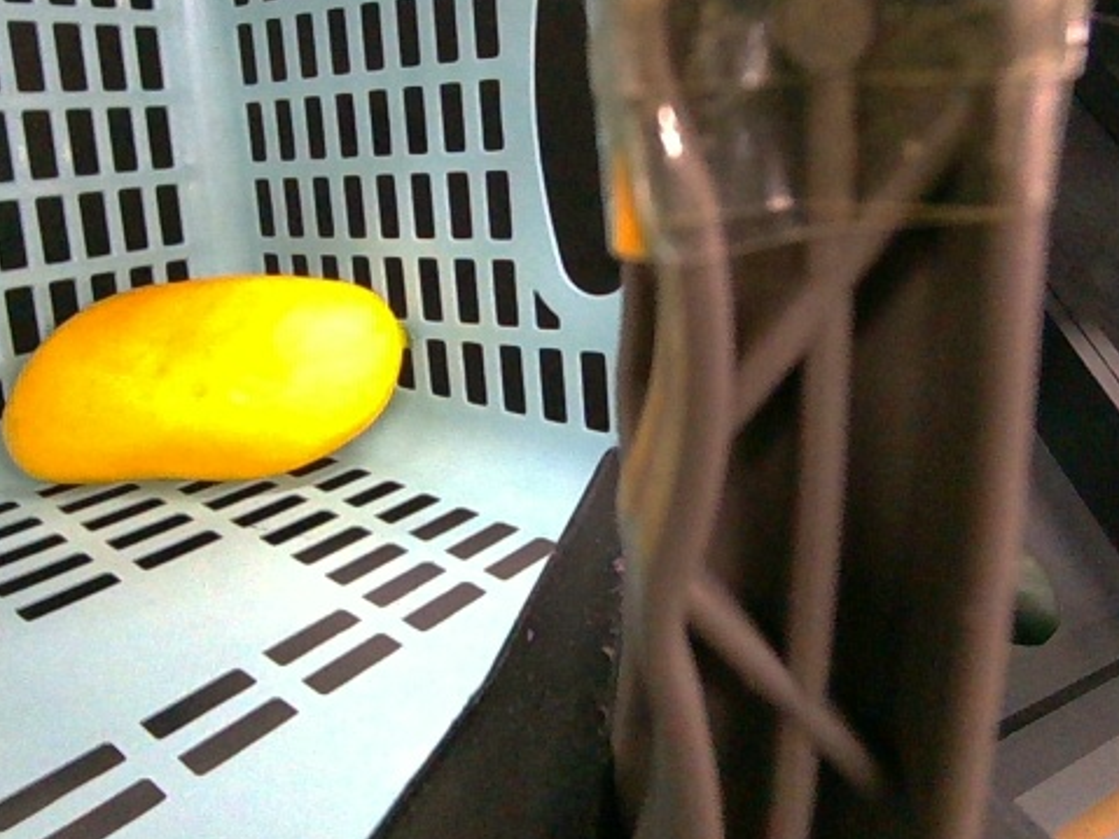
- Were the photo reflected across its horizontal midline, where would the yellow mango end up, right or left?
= left
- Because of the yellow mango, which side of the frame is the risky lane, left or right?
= left
